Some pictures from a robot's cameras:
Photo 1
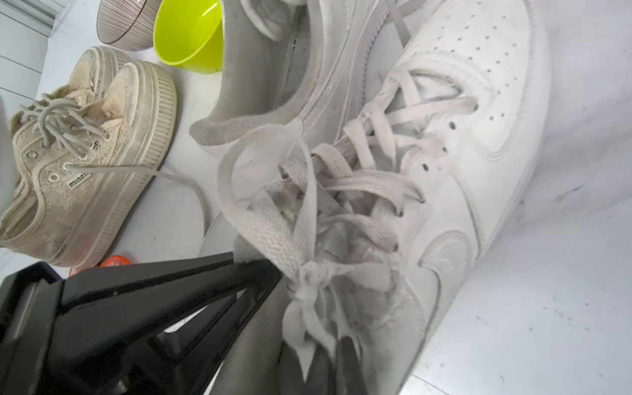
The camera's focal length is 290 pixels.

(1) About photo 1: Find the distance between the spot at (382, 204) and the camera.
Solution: 4.7 in
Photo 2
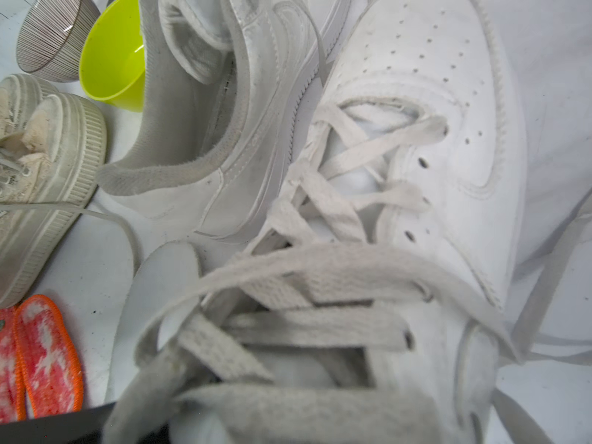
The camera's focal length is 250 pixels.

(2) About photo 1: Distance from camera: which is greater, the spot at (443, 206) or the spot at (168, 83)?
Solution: The spot at (168, 83)
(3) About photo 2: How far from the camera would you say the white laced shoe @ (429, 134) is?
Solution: 3.4 in
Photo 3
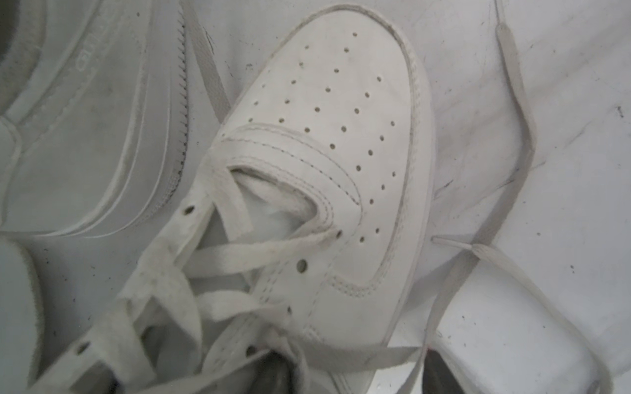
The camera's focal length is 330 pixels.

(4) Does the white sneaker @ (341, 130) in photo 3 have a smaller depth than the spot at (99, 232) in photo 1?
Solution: Yep
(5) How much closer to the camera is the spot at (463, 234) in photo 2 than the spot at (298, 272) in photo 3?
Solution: 1.0 in
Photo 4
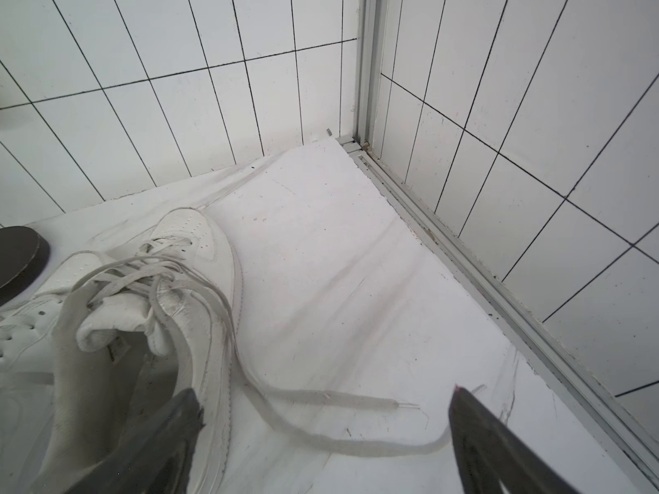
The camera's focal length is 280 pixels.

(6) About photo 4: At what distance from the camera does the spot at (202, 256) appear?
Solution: 11.0 in
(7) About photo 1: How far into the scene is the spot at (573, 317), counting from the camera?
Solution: 5.9 in
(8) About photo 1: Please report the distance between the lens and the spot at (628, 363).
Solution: 5.4 in
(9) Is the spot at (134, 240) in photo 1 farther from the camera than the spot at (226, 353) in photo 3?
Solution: Yep
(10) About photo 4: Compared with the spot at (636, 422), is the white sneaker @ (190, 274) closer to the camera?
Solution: Yep
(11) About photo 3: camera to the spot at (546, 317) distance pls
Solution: 5.8 in
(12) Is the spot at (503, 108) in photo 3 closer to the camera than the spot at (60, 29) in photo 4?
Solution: Yep
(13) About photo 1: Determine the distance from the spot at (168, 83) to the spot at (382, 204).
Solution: 13.1 in
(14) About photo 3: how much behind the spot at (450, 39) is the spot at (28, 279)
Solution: 1.3 in
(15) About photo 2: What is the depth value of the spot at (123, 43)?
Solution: 10.8 in
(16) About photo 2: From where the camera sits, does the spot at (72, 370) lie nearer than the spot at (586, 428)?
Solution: Nope
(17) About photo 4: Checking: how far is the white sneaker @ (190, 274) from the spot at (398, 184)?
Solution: 14.6 in
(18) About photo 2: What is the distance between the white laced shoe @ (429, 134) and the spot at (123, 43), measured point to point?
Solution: 13.5 in
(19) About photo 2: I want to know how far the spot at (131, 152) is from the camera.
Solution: 5.9 in
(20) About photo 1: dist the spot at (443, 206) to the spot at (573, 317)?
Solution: 4.2 in
